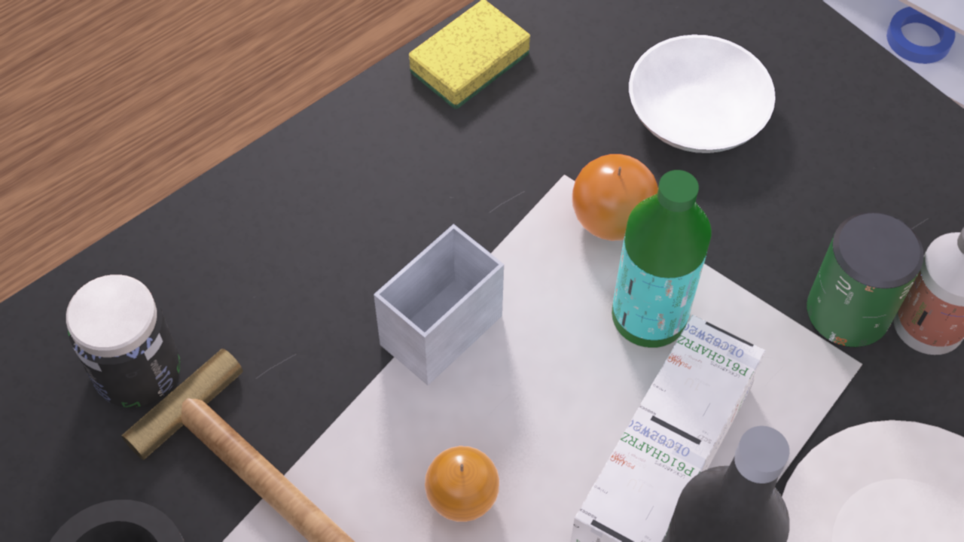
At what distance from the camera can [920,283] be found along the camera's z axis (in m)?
1.125

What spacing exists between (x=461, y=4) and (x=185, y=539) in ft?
5.153

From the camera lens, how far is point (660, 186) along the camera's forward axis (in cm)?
102.6

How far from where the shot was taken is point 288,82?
2381mm

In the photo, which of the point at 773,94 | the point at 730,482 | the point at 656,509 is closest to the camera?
the point at 730,482

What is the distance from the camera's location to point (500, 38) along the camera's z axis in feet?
4.348

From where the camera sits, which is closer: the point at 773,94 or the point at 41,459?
the point at 41,459

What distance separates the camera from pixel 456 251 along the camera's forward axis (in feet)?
3.826

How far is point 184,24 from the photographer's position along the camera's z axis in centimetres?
244.9

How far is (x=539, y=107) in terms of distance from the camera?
1.318m

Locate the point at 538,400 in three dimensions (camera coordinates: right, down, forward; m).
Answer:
(0.048, 0.111, 1.152)

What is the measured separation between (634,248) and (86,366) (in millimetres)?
452

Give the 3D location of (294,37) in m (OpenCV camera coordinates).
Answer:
(-0.337, -0.421, 2.434)

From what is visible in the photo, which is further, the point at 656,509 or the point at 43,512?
the point at 43,512

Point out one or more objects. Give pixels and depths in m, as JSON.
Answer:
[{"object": "can", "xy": [864, 278], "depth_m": 1.092}, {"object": "jar", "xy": [123, 340], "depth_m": 1.064}]

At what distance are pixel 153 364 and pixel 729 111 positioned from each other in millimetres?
597

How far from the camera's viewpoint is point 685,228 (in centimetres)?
104.5

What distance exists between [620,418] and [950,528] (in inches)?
11.01
